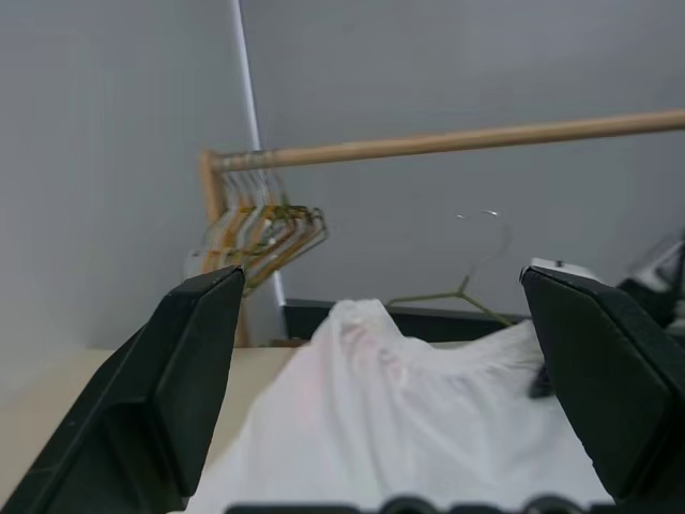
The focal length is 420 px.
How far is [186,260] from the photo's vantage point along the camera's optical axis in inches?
22.92

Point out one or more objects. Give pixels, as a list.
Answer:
- wire hanger [457, 293]

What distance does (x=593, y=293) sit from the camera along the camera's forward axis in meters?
0.079

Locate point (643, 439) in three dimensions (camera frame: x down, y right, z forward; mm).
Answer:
(28, 47, 65)

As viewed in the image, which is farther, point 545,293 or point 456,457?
point 456,457

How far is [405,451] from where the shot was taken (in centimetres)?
40.2

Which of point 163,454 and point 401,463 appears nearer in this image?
point 163,454

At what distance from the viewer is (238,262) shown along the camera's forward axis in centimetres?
56.2

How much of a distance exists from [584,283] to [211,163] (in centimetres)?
62.3

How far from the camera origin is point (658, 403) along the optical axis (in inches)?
2.43

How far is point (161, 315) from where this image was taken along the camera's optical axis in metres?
0.073

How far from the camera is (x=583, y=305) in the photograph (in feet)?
0.264

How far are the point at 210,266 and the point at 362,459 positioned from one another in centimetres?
30.9

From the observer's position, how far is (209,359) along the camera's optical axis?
0.256 feet

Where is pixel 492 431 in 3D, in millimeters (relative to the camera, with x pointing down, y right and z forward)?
(179, 157, 433)

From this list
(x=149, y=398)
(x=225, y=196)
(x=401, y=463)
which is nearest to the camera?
(x=149, y=398)

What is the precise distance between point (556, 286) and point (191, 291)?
2.96 inches

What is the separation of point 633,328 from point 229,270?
0.260 ft
